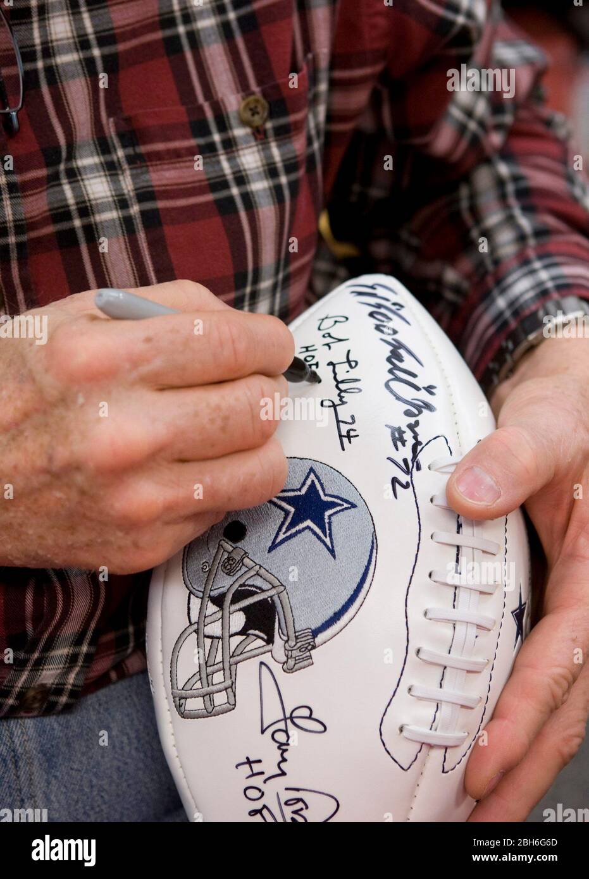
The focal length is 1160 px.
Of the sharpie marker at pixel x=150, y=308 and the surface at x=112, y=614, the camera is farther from the surface at x=112, y=614.
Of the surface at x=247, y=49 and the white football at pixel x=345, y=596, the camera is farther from the surface at x=247, y=49.
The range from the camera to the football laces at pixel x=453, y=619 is 0.55m.
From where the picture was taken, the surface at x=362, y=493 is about 0.56m away.
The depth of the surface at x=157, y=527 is 0.53m.
